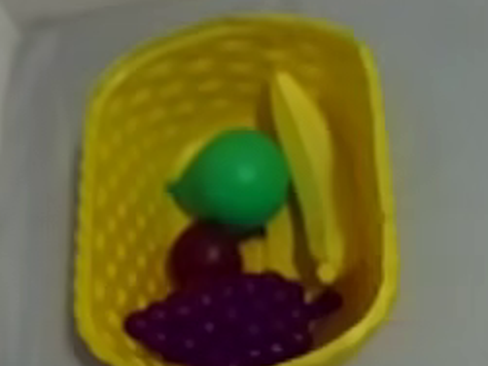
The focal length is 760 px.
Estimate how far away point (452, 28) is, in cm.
59.1
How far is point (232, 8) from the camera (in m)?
0.636
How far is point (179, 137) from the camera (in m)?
0.515
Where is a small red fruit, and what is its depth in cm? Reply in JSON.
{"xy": [209, 252], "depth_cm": 49.2}
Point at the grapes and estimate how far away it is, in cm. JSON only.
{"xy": [232, 324], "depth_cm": 45.0}
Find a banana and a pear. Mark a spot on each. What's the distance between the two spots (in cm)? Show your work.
Banana: pixel (310, 180), depth ≈ 50.0 cm
Pear: pixel (232, 180), depth ≈ 48.9 cm
Gap across the image ≈ 5.0 cm
Depth gap = 50.0 - 48.9 = 1.1 cm
Straight-line distance = √(gap across the image² + depth gap²) = √(5.0² + 1.1²) = 5.1 cm
